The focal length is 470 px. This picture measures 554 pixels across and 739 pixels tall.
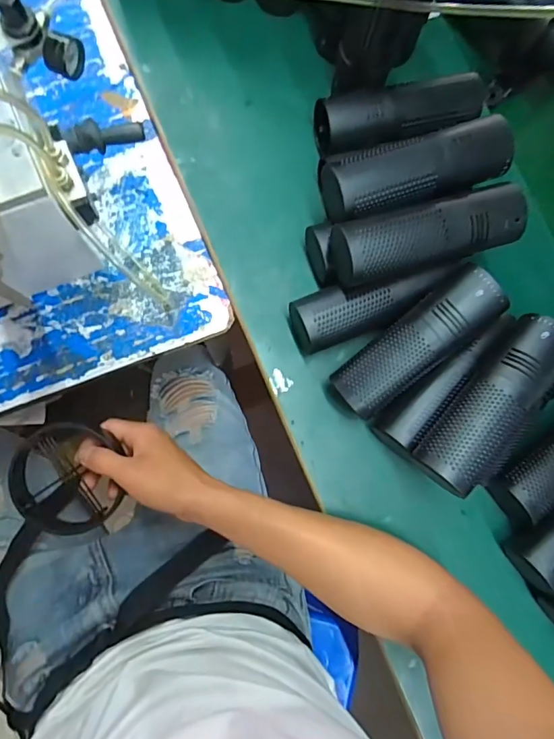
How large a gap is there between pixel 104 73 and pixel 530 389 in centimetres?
54.2

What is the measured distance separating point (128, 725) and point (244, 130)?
0.56m

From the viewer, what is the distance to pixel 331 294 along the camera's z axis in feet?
1.43

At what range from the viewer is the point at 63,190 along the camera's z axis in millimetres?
363

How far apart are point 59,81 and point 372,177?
373 millimetres

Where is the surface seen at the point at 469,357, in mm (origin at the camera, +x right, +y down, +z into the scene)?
(176, -11, 429)

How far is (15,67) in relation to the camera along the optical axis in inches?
15.58

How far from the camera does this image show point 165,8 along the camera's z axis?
0.52 meters

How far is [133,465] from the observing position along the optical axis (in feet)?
1.32

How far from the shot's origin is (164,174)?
1.672 ft

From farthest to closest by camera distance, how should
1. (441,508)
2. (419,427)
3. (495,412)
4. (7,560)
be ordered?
(7,560) → (441,508) → (419,427) → (495,412)

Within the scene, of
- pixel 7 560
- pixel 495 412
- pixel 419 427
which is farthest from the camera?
pixel 7 560

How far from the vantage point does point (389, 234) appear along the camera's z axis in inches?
15.39

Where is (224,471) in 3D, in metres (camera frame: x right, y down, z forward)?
(-0.065, 0.125, 0.576)

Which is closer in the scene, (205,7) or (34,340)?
(34,340)

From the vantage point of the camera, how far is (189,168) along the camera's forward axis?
0.49 meters

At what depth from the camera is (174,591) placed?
499 millimetres

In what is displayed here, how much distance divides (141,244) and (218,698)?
42.1cm

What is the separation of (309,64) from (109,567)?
0.59 metres

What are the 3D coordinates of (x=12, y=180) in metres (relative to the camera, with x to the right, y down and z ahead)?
(-0.194, -0.139, 0.345)

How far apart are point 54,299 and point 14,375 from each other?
0.09 metres

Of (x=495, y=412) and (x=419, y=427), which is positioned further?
(x=419, y=427)

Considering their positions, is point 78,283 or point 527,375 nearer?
point 527,375
